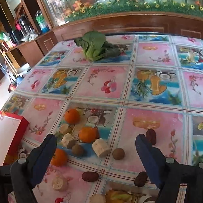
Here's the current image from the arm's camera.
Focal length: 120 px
depth check: the date at x=90, y=176 vs the point at x=159, y=16, which is farther The point at x=159, y=16
Could you check which is nearer to the camera, the chunk at x=100, y=147 or the point at x=8, y=82? The chunk at x=100, y=147
Please give distance of the date at x=90, y=176 from the chunk at x=100, y=147. 52 millimetres
